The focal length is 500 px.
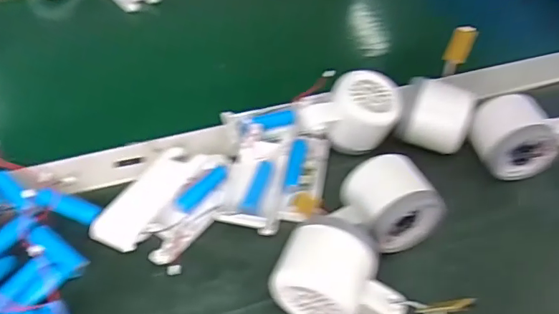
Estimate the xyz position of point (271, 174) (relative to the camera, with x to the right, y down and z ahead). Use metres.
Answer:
(-0.006, 0.014, 0.409)

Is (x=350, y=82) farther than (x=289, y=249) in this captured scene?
Yes

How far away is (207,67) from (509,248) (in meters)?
0.698

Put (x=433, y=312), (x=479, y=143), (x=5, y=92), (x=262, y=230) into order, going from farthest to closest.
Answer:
(x=5, y=92) → (x=479, y=143) → (x=262, y=230) → (x=433, y=312)

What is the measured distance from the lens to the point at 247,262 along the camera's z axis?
1.232ft

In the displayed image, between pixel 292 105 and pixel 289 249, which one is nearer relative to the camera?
pixel 289 249

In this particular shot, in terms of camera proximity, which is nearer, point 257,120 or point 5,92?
point 257,120

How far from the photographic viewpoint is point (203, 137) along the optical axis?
45.2cm

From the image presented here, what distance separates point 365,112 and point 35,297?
0.284 meters

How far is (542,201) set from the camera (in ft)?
1.389

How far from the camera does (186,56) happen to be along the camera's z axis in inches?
36.83

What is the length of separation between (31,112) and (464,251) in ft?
2.268

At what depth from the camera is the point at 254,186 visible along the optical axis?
15.66 inches

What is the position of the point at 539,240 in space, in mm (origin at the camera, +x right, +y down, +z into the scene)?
(205, 66, 395)

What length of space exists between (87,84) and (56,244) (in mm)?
537

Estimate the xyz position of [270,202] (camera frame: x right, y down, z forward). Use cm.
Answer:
(-0.7, 3.6, 39.5)

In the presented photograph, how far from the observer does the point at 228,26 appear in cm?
95.5

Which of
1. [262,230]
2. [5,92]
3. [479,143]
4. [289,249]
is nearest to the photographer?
[289,249]

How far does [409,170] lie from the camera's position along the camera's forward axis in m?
0.373

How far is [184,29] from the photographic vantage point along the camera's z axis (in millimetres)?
919

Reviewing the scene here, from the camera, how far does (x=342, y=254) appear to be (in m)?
0.327

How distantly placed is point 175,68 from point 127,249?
0.611 metres

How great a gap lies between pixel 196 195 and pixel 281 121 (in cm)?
10.7
